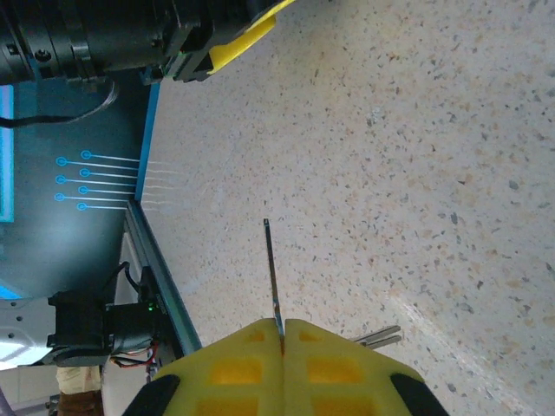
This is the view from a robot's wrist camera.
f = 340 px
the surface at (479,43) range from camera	14 centimeters
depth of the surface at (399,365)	7 centimeters
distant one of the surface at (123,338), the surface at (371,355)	The surface at (123,338)
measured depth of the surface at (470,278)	14 centimeters
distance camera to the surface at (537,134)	13 centimeters
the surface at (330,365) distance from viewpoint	7 centimeters
